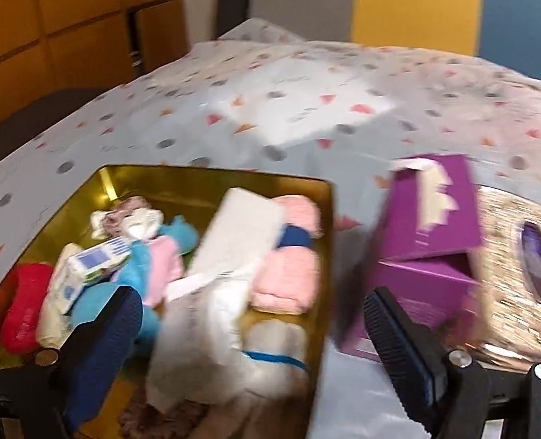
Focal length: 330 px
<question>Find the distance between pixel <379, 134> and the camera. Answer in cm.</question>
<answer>In camera coordinates, pixel <379, 134> has a depth of 51.2 cm.</answer>
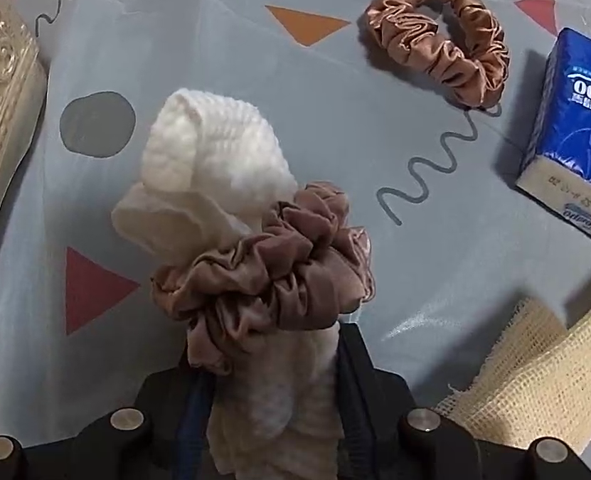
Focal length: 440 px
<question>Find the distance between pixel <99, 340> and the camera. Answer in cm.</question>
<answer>In camera coordinates, pixel <99, 340> has a depth of 12.6 cm.</answer>
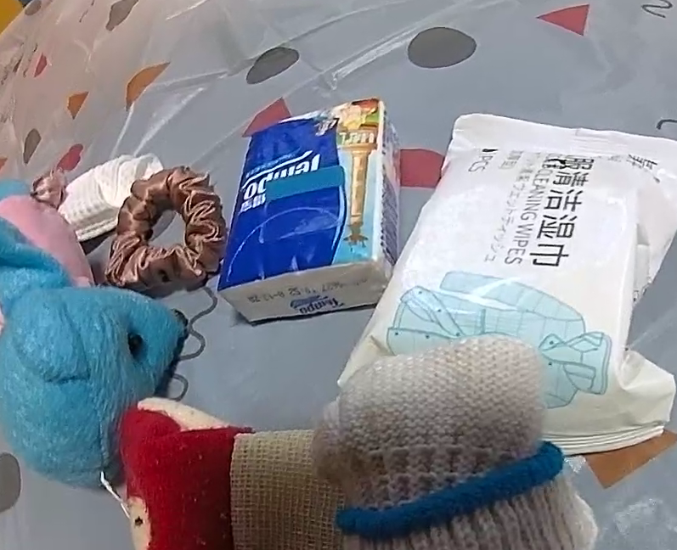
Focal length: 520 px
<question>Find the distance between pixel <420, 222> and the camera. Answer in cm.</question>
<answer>In camera coordinates, pixel <420, 222> has a depth of 14.7 cm.</answer>
